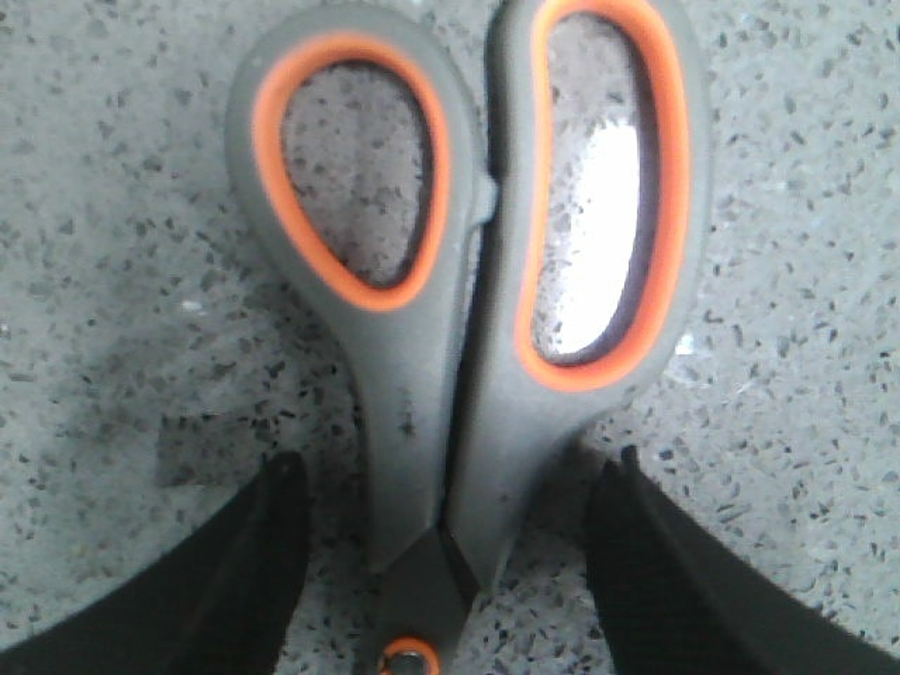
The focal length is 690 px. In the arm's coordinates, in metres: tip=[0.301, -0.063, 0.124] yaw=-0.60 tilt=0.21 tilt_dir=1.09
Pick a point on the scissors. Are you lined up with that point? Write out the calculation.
Scissors: pixel (470, 414)
Spot straight below the gripper: (448, 506)
Error right in the picture: about 0.004 m
Error up in the picture: about 0.016 m
Picture right, in the arm's axes = (cos(yaw), sin(yaw)) = (cos(-0.60), sin(-0.60)) = (0.825, -0.565)
Picture up, in the arm's axes = (-sin(yaw), cos(yaw)) = (0.565, 0.825)
Move = error right * picture right + error up * picture up = 0.004 * (0.825, -0.565) + 0.016 * (0.565, 0.825) = (0.012, 0.011) m
Goal = tip + move = (0.301, -0.063) + (0.012, 0.011) = (0.313, -0.052) m
Distance to move = sqrt(0.012^2 + 0.011^2) = 0.016 m
Lined up (within 0.02 m)? 0.016 < 0.02, so yes
